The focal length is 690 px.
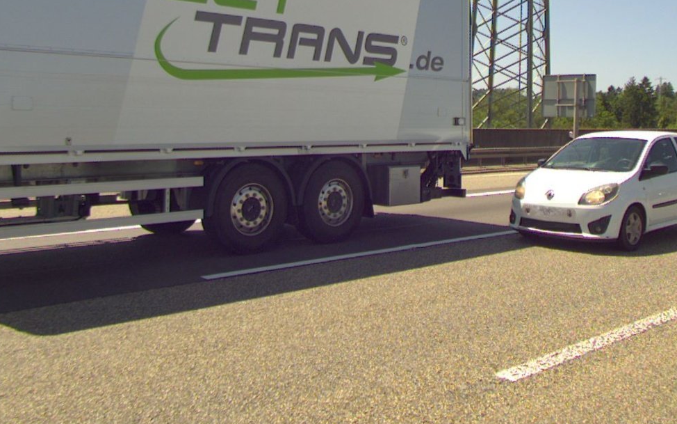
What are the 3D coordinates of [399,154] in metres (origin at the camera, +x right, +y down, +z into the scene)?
(0.93, -0.85, 10.54)

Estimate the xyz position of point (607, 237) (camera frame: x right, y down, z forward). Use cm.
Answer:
(326, 29, 845)

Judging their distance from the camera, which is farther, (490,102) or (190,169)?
(490,102)

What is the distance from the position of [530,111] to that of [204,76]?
57479 mm

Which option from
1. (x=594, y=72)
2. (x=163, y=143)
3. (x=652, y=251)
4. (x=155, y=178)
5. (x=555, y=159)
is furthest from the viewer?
(x=594, y=72)

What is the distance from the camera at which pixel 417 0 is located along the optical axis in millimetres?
9556

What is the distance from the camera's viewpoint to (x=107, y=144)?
6870mm

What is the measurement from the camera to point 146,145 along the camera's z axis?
714cm

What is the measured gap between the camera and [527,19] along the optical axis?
60.9 meters

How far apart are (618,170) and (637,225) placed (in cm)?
67

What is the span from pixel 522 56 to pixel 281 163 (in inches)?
2492

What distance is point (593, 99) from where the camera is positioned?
2819 cm

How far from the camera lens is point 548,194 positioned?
888 centimetres

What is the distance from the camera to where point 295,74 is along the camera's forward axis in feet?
27.3

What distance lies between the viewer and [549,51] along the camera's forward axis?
65.8 metres

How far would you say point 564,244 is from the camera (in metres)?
8.98

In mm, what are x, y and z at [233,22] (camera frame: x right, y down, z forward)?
(-1191, -2068, 7680)

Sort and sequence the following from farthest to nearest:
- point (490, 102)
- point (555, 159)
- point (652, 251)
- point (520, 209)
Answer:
1. point (490, 102)
2. point (555, 159)
3. point (520, 209)
4. point (652, 251)

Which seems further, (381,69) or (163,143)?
(381,69)

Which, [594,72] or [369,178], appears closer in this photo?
[369,178]

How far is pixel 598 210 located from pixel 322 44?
392 cm

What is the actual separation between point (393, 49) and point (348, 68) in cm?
88

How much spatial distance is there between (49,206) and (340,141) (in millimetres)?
3521
